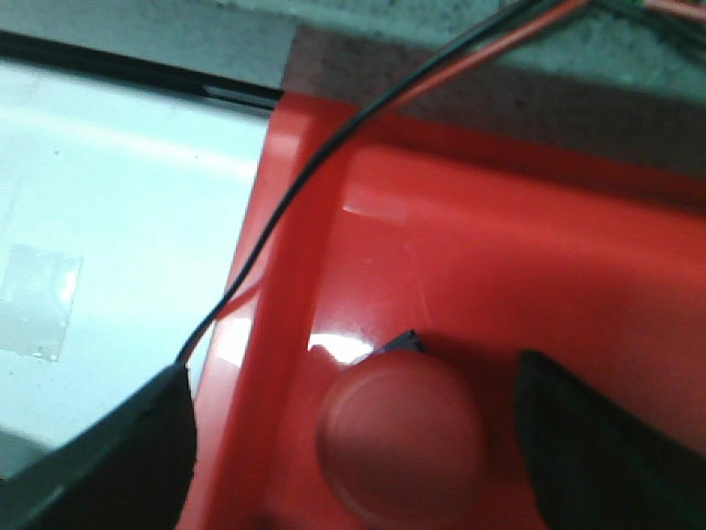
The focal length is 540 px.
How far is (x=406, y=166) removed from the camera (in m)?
0.200

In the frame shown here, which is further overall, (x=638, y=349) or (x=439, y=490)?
(x=638, y=349)

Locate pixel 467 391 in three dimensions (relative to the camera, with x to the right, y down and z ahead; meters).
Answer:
(0.026, 0.031, 0.121)

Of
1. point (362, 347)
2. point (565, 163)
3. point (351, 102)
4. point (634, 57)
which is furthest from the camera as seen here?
point (362, 347)

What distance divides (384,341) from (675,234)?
10.7 centimetres

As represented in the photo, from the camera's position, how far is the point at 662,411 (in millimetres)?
184

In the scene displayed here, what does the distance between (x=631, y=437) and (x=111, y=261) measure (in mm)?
187

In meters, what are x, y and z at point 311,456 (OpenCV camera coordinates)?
(-0.013, 0.071, 0.189)

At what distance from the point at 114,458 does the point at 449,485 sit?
7.0 centimetres

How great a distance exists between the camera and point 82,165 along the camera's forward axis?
0.215 meters

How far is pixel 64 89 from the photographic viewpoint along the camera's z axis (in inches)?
8.64

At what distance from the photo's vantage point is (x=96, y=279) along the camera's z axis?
0.210 m

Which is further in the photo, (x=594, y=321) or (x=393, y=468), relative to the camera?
(x=594, y=321)

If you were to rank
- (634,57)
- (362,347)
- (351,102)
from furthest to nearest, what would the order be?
(362,347), (351,102), (634,57)

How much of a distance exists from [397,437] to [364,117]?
7.1cm

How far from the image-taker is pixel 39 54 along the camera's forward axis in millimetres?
222

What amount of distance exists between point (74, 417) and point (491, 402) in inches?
5.99

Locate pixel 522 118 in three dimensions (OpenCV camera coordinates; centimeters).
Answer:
(4.2, -3.2, 13.3)

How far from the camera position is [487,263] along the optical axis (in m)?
0.194

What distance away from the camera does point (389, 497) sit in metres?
0.118

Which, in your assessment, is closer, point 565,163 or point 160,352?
point 565,163

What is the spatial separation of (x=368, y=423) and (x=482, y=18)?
3.46 inches

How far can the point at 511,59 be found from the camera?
10.7cm
